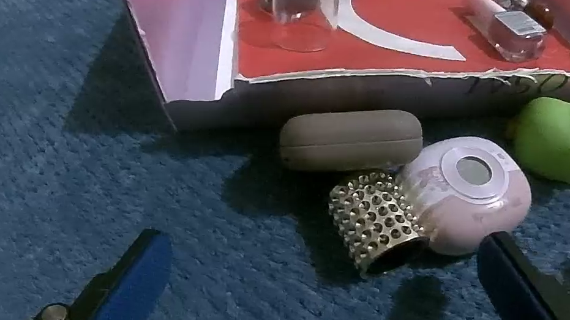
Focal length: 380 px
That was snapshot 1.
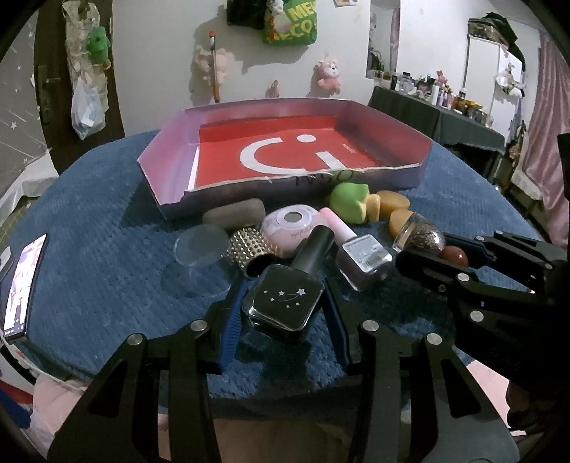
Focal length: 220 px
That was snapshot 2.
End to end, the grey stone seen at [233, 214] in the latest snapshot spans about 45 mm.
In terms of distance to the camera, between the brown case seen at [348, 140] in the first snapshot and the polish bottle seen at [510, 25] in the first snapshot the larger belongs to the polish bottle.
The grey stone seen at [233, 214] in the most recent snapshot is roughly 19 mm across.
